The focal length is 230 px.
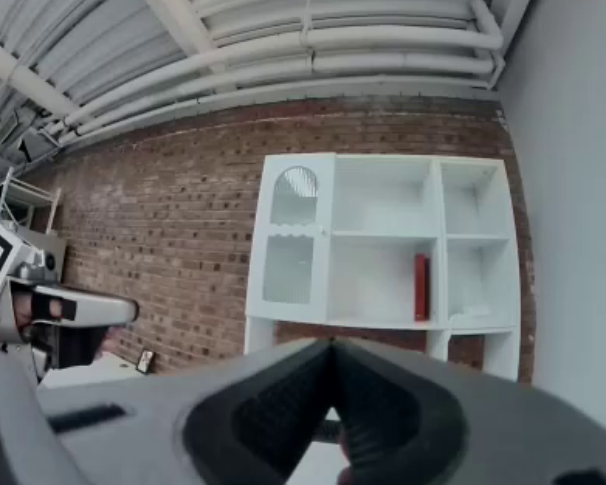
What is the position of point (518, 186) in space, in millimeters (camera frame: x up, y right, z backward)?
(291, 1148, -917)

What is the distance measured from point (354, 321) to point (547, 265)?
0.952 m

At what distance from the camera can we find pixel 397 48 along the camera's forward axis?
94.1 centimetres

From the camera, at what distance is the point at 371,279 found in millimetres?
994

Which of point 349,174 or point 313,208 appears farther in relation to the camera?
point 349,174

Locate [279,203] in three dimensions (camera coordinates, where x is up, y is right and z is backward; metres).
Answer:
(0.149, -0.092, -0.903)

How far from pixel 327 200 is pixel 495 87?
1.449 metres

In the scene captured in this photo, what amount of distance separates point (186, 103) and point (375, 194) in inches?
55.98

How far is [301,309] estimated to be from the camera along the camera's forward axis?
2.631 feet

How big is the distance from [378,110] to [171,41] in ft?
5.217

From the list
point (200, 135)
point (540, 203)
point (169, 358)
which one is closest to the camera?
point (540, 203)

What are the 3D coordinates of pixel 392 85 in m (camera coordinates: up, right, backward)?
(0.967, 0.527, -1.188)

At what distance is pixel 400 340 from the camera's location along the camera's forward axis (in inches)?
38.03

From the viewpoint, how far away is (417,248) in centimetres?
93.8

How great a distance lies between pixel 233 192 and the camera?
1.344 meters

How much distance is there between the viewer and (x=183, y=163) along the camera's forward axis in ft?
4.947

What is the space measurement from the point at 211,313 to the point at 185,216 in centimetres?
61.2

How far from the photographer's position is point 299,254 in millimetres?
844

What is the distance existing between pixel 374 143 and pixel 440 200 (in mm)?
590

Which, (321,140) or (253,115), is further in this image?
(253,115)

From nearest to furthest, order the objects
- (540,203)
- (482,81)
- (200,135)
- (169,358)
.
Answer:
(540,203) → (482,81) → (169,358) → (200,135)

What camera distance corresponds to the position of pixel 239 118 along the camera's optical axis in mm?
1458

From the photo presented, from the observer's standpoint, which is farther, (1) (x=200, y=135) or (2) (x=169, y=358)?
(1) (x=200, y=135)
